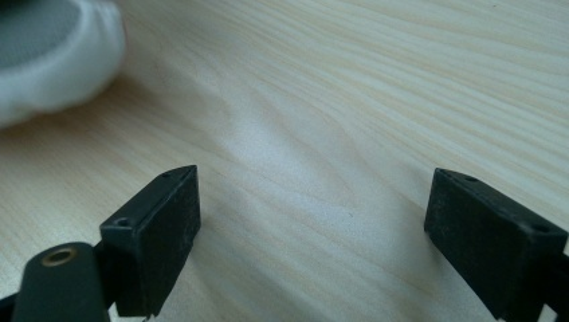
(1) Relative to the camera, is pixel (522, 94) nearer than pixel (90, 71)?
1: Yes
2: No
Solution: 2
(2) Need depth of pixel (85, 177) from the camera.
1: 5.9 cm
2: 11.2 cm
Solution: 2
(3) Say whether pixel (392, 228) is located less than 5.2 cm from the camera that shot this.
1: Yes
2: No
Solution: 2
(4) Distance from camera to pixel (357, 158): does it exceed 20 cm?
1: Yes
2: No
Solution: 2
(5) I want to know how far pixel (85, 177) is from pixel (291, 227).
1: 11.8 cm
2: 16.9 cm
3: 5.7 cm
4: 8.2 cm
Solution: 4
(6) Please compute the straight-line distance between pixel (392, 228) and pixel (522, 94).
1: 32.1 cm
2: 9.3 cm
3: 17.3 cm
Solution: 2
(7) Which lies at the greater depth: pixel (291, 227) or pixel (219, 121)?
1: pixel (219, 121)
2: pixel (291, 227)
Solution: 1
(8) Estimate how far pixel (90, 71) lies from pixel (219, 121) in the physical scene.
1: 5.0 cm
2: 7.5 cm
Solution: 1
